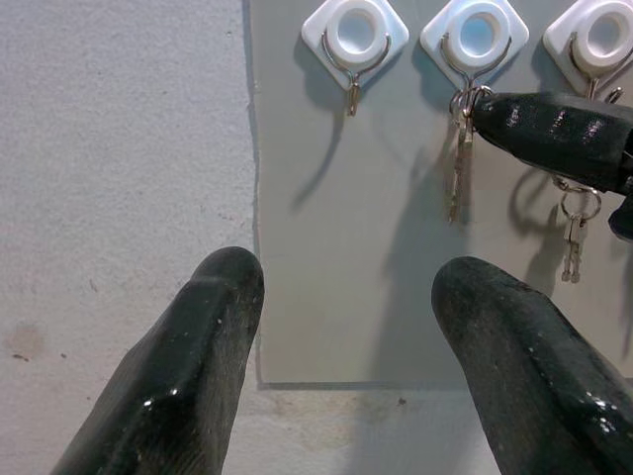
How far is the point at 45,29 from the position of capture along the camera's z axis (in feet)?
0.642

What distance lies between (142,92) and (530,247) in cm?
22.4

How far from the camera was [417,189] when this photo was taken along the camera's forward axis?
0.217m

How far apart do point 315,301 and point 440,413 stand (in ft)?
0.378

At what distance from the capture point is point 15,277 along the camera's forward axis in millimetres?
231

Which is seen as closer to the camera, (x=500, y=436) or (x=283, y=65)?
(x=500, y=436)

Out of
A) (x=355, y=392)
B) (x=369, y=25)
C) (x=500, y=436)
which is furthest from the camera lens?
(x=355, y=392)

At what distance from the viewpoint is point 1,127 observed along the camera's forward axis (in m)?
0.208

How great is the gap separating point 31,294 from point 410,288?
22.1 centimetres

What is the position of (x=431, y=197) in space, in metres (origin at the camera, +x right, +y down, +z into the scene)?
(0.059, -0.020, 0.218)

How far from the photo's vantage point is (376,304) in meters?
0.236

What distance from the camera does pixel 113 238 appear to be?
226 mm

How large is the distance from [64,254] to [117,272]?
0.099ft

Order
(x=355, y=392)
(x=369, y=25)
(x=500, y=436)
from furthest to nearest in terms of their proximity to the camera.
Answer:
(x=355, y=392)
(x=369, y=25)
(x=500, y=436)

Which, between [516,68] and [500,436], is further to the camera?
[516,68]

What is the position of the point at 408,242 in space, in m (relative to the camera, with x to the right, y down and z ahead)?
(0.049, 0.004, 0.225)

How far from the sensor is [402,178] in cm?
21.6

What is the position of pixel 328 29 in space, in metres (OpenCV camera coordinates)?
(0.003, -0.096, 0.189)

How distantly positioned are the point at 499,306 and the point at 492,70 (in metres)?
0.167

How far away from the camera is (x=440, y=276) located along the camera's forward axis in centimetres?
9.9

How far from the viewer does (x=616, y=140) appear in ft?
0.442

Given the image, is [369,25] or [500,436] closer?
[500,436]

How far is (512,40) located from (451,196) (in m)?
0.080
